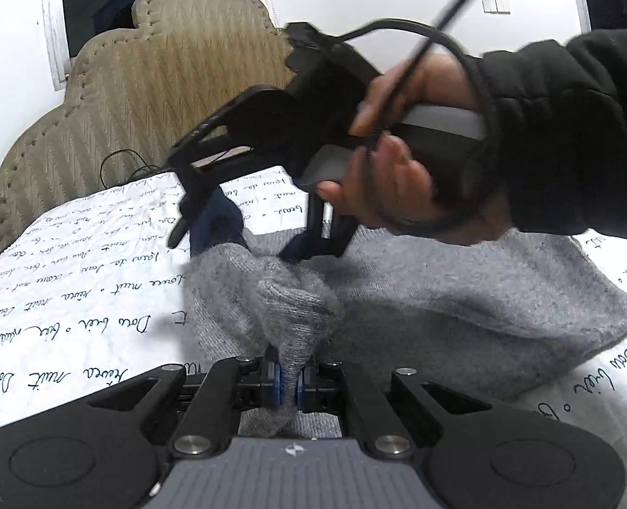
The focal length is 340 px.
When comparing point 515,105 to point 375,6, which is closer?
point 515,105

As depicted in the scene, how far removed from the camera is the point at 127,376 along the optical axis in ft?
0.695

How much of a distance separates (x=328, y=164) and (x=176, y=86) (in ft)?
3.889

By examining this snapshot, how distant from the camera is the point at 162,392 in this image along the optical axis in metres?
0.077

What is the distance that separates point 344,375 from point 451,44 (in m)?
0.137

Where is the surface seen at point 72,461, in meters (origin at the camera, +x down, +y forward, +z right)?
(0.039, 0.043, -0.044)

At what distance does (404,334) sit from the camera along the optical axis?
0.212 m

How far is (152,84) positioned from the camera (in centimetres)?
99.4

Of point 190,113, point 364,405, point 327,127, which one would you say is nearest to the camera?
point 364,405

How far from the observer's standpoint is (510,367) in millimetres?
172

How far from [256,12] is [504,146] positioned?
1751 millimetres

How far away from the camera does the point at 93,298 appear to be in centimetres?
31.1

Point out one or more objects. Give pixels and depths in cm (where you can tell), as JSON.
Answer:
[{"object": "black cable", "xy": [435, 37]}, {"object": "tan padded headboard", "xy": [151, 96], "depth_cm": 100.7}, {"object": "bed cover", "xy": [46, 325], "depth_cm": 26.6}, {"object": "grey sweater", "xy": [458, 311]}, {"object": "black sleeve", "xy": [581, 133]}, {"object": "navy cuff", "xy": [215, 224]}]

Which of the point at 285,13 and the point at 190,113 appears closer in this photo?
the point at 190,113

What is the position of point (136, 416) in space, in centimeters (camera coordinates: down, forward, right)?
(3.6, 6.2, -3.9)

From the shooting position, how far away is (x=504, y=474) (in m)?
0.046

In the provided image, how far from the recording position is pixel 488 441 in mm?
57

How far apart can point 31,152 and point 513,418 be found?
43.03 inches
